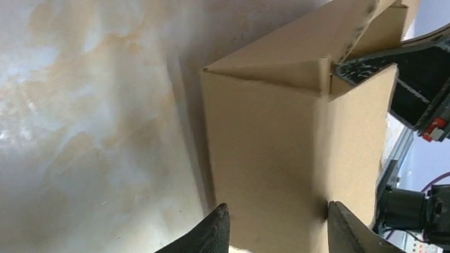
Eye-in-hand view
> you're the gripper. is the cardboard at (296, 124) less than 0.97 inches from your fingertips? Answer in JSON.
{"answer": false}
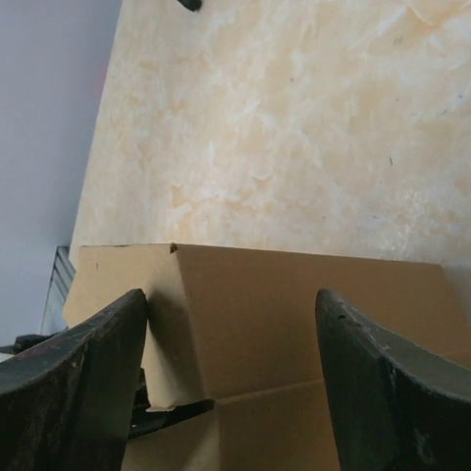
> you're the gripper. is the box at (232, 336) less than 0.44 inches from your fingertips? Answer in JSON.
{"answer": false}
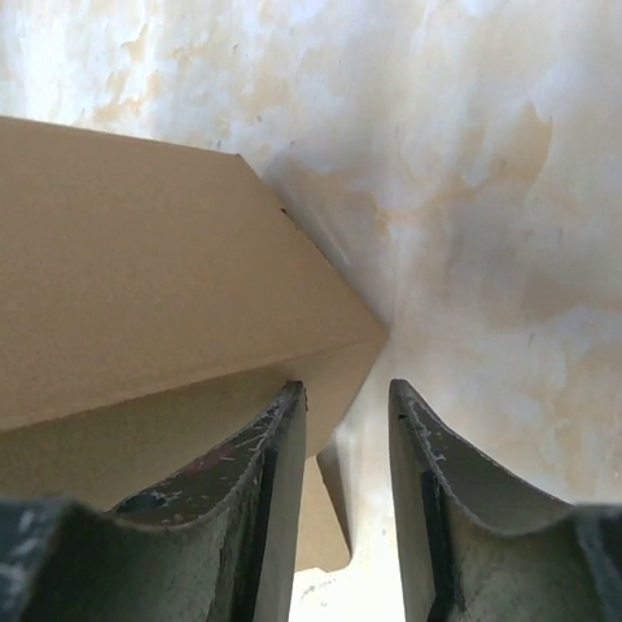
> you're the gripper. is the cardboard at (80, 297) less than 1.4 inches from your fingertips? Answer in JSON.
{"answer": false}
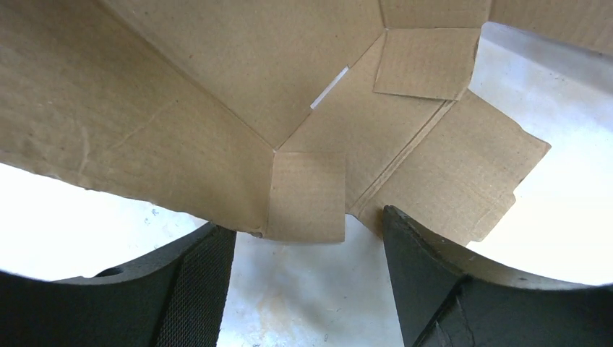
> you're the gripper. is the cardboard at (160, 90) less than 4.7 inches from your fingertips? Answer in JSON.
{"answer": true}
